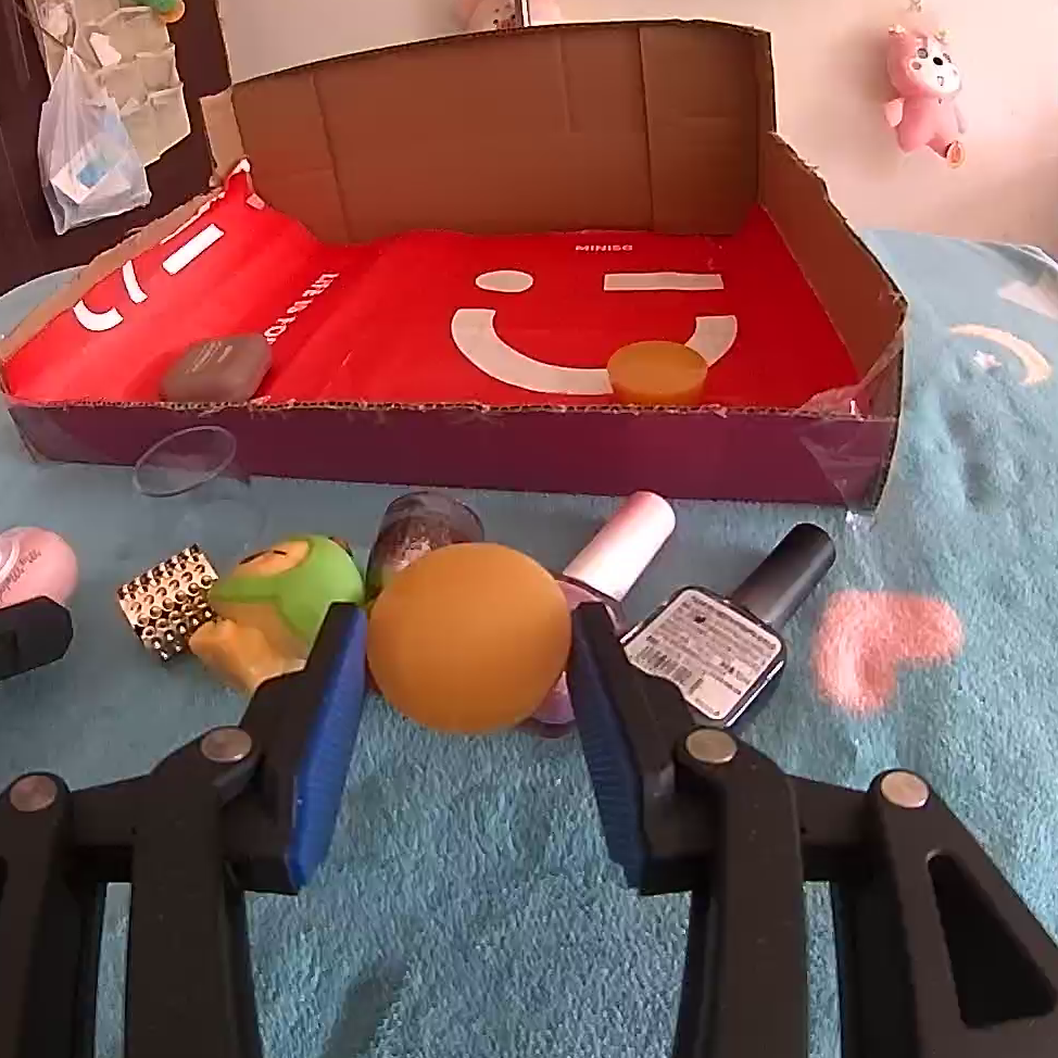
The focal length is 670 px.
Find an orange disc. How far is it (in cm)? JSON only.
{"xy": [465, 631], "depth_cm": 11.3}
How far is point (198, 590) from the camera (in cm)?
17.6
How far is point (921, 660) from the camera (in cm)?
13.9
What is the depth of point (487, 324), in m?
0.316
